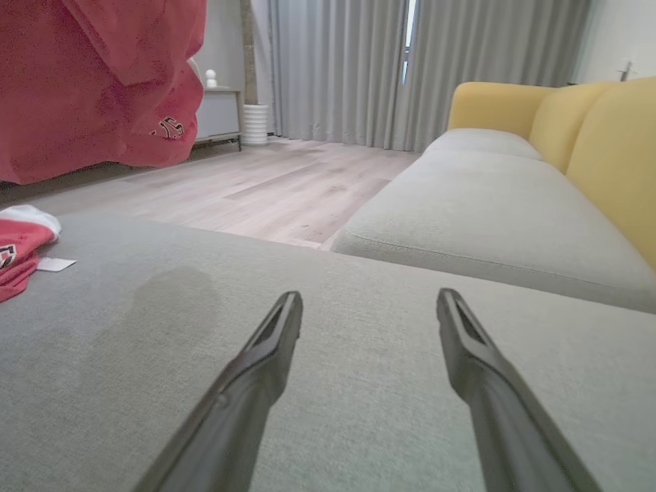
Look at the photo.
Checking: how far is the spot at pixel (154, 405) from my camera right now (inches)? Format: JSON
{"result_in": 8}
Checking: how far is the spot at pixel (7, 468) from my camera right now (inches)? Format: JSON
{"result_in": 7}
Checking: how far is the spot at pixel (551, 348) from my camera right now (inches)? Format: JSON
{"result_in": 10}
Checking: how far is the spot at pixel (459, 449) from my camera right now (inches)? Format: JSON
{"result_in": 7}
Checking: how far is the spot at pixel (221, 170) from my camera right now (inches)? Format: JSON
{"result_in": 98}
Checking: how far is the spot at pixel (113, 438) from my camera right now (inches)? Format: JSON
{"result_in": 8}
